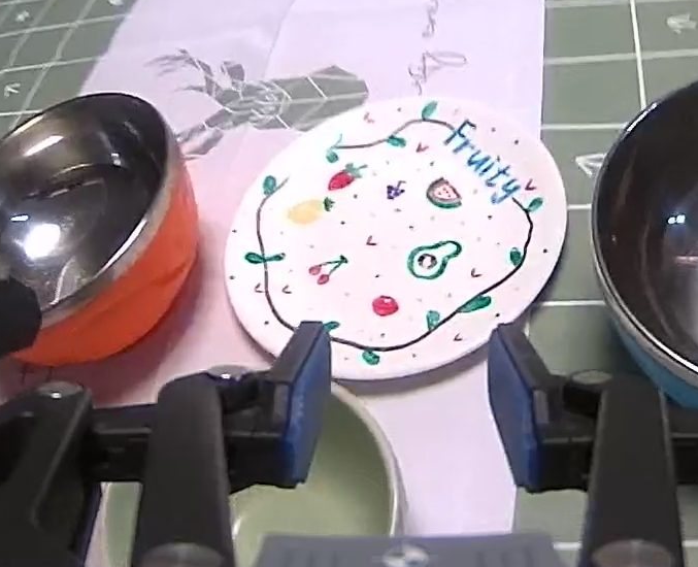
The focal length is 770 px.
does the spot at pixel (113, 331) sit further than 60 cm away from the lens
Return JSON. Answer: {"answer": false}
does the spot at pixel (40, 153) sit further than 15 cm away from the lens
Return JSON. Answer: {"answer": true}
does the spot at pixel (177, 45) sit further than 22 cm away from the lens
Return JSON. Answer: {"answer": true}
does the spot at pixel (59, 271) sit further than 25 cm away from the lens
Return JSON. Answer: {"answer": true}
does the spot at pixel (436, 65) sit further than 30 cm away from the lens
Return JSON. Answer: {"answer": true}
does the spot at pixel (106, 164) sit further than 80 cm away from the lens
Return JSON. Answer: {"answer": false}
